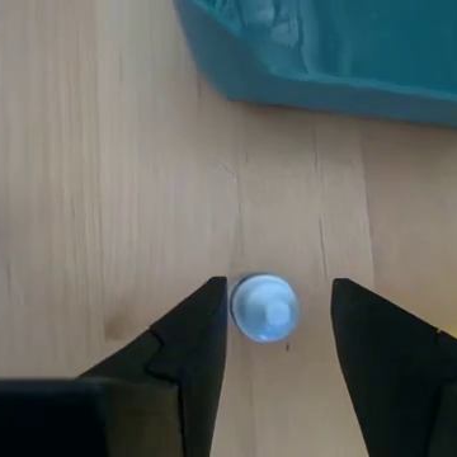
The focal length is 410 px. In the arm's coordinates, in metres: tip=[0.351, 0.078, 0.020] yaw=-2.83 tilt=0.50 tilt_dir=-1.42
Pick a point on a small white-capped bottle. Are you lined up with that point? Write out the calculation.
Small white-capped bottle: pixel (265, 310)
Spot straight below the gripper: (280, 295)
Gap right in the image ≈ -0.004 m
Gap up in the image ≈ -0.004 m
Image right, in the arm's axes = (cos(yaw), sin(yaw)) = (cos(-2.83), sin(-2.83)) = (-0.952, -0.307)
Image up, in the arm's axes = (-sin(yaw), cos(yaw)) = (0.307, -0.952)
Move = gap right * image right + gap up * image up = -0.004 * (-0.952, -0.307) + (-0.004) * (0.307, -0.952) = (0.003, 0.005) m
Goal = tip + move = (0.351, 0.078) + (0.003, 0.005) = (0.354, 0.083) m
Length of the move = sqrt(0.003^2 + 0.005^2) = 0.006 m
Lined up (within 0.02 m)? 0.006 < 0.02, so yes
